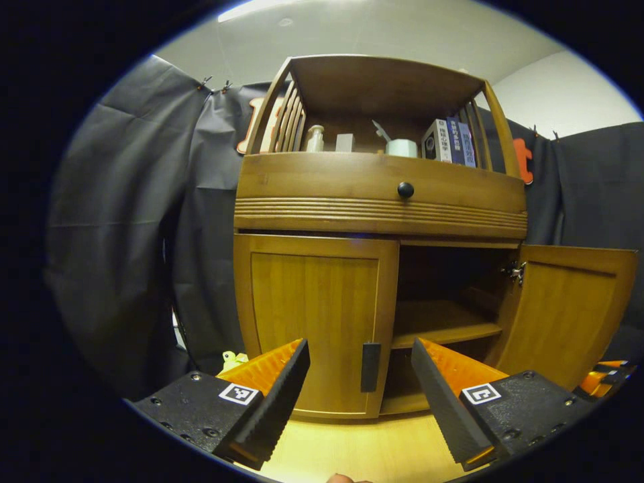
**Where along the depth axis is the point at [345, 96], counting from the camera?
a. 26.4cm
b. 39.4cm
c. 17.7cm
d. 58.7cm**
d.

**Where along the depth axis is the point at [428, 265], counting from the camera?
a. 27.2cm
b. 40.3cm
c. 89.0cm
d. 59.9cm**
d.

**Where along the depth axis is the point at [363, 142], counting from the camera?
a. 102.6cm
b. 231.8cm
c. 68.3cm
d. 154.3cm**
c.

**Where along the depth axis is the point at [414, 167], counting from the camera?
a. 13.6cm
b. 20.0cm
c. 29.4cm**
c.

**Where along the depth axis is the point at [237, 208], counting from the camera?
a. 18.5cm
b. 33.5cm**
b.

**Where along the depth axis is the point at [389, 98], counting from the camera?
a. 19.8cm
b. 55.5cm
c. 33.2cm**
b.

